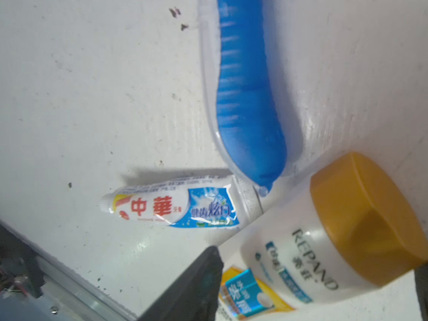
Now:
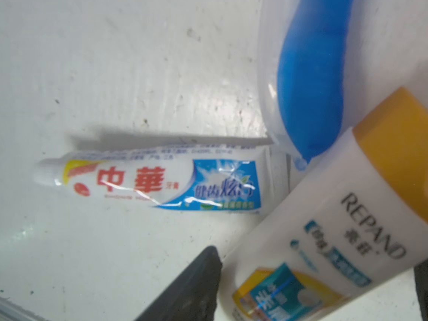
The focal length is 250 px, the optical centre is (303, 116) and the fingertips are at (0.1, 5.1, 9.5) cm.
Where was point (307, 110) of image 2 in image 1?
[249, 149]
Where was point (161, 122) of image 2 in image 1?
[170, 161]
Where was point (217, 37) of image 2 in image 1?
[190, 97]
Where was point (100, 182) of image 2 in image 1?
[133, 209]
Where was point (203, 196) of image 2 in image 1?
[197, 217]
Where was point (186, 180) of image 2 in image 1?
[185, 205]
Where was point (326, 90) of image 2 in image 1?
[259, 131]
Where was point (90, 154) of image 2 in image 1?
[128, 189]
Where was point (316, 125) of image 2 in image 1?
[261, 160]
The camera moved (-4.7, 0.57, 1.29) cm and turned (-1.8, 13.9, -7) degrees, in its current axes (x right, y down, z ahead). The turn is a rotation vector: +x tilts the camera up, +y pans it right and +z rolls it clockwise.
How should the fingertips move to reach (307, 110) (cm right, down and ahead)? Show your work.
In image 1: (249, 149)
Lens distortion: small
Without the rotation = (249, 149) rotated by (1.8, -13.9, 7) degrees = (177, 132)
Disparity in x = 177 - 307 = -130 px
Pixels from centre = 177 - 303 = -126 px
Depth = (focal length · move right - pixels from centre · move ahead) / disparity = (250 · (-4.7) - (-126) · 1.29) / (-130) = (-1175 - (-162.54)) / (-130) = -1012.46 / (-130) = 7.8 cm
Right of the camera = (x - centre x) · depth / focal length = (307 - 303) · 7.8 / 250 = 0.1 cm
Down from the camera = (y - centre y) · depth / focal length = (110 - 116) · 7.8 / 250 = -0.2 cm
Offset = (right, down, depth) - fingertips = (0.1, -0.2, 7.8) - (0.1, 5.1, 9.5) = (0.0, -5.3, -1.7) cm
If I closed now, would that point be between the fingertips? no
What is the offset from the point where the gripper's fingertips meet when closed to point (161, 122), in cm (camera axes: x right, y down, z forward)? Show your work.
In image 1: (170, 161)
Lens distortion: small
Without the rotation = (170, 161) rotated by (1.8, -13.9, 7) degrees = (74, 137)
Disparity in x = 74 - 161 = -87 px
Pixels from centre = 74 - 303 = -229 px
Depth = (focal length · move right - pixels from centre · move ahead) / disparity = (250 · (-4.7) - (-229) · 1.29) / (-87) = (-1175 - (-295.41)) / (-87) = -879.59 / (-87) = 10.1 cm
Right of the camera = (x - centre x) · depth / focal length = (161 - 303) · 10.1 / 250 = -5.7 cm
Down from the camera = (y - centre y) · depth / focal length = (122 - 116) · 10.1 / 250 = 0.2 cm
Offset = (right, down, depth) - fingertips = (-5.7, 0.2, 10.1) - (0.1, 5.1, 9.5) = (-5.8, -4.9, 0.6) cm
If I closed now, would that point be between the fingertips? no
